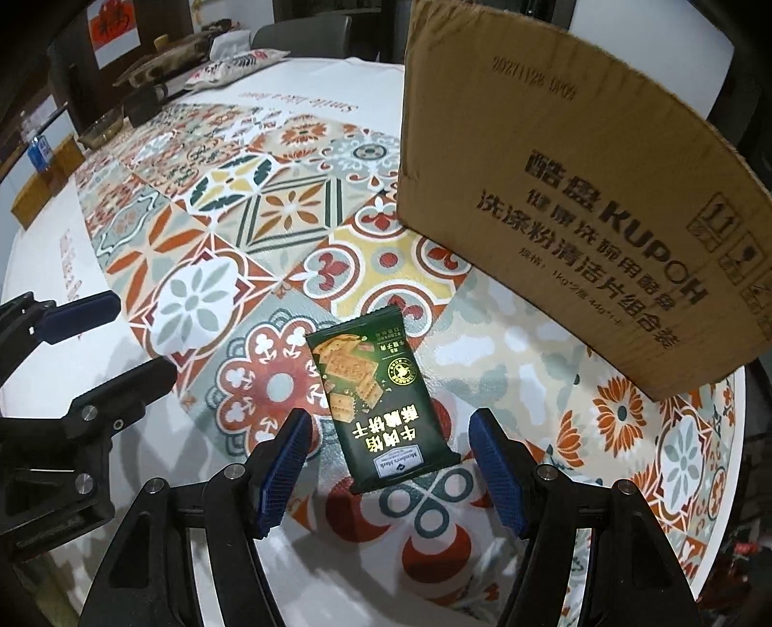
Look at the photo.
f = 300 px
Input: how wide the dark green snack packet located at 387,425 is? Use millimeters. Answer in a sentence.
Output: The span of the dark green snack packet located at 387,425 from edge to edge is 46 mm.
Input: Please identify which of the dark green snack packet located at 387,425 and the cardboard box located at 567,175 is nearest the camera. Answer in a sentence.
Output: Weighing the dark green snack packet located at 387,425 against the cardboard box located at 567,175 for camera distance, the nearer is the cardboard box.
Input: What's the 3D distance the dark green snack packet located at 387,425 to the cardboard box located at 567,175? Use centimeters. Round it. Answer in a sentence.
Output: Between the dark green snack packet located at 387,425 and the cardboard box located at 567,175, the distance is 13 cm.
